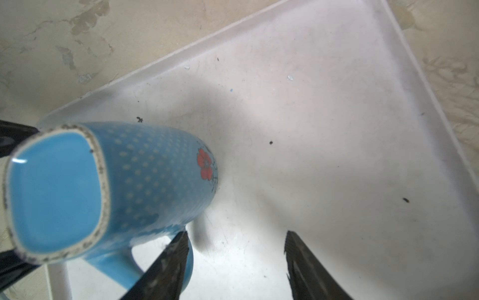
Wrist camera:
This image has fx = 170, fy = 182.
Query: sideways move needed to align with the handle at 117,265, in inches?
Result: 2.3 left
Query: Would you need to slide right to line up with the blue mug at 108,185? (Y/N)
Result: N
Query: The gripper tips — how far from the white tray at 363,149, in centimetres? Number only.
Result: 13.3
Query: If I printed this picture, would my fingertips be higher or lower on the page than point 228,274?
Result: higher
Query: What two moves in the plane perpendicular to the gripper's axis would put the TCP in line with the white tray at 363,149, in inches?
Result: 4.4 right, then 0.8 up
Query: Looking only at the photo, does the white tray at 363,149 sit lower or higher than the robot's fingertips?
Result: higher
